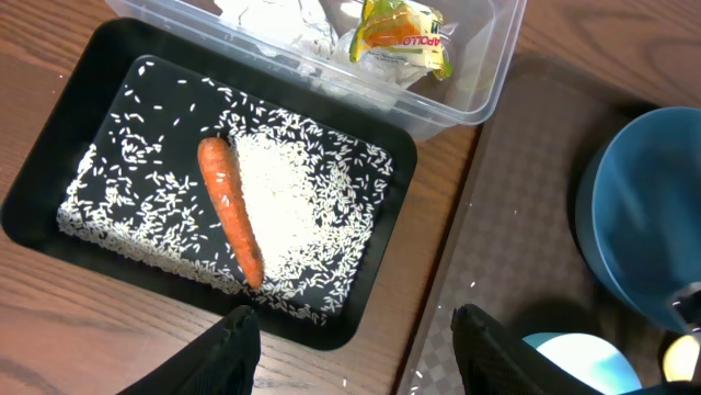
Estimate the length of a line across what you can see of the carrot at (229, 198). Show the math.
Real size ≈ 12.9 cm
Edge pixels: (209, 138), (259, 288)
Apparent size = √((259 − 209)² + (288 − 138)²) = 158 px
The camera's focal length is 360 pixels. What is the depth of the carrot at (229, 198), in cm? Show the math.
Depth = focal length × real size ÷ apparent size = 360 × 12.9 ÷ 158 = 29.4 cm
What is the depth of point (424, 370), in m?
0.31
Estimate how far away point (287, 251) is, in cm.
30.9
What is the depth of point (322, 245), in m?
0.31
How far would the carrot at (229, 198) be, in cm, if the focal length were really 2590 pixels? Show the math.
Depth = focal length × real size ÷ apparent size = 2590 × 12.9 ÷ 158 = 211.5 cm
